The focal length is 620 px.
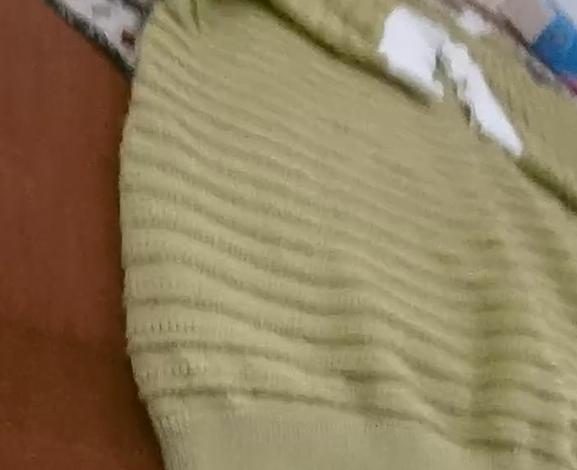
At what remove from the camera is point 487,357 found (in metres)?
0.25

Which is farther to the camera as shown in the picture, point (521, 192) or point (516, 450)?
point (521, 192)

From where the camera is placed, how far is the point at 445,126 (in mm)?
358

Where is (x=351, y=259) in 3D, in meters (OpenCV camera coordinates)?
(0.024, 0.009, 0.240)

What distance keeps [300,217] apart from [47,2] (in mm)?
142

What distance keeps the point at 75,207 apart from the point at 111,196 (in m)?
0.01

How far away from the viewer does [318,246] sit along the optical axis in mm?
233

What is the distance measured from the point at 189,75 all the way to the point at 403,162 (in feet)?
0.38

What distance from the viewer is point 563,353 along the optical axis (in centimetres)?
30.4

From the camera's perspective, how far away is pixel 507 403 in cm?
23.8

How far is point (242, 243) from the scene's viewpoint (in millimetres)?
214

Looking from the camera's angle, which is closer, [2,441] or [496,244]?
[2,441]

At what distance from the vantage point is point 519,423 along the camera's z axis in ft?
0.78

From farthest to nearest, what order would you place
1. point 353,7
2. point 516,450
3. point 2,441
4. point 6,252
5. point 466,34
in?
point 466,34
point 353,7
point 516,450
point 6,252
point 2,441

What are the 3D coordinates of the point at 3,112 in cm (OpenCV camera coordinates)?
(-9.6, -4.6, 19.6)

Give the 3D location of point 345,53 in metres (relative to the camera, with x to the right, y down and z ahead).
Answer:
(0.034, -0.101, 0.335)

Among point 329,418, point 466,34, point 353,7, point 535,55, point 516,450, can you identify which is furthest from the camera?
point 535,55

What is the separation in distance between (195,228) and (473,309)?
0.436 feet

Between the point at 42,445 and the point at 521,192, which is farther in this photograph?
the point at 521,192

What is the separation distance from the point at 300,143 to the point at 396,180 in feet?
0.18

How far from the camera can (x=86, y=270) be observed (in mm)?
181

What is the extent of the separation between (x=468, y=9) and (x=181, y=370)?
52.2cm

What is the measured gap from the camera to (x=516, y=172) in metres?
0.39
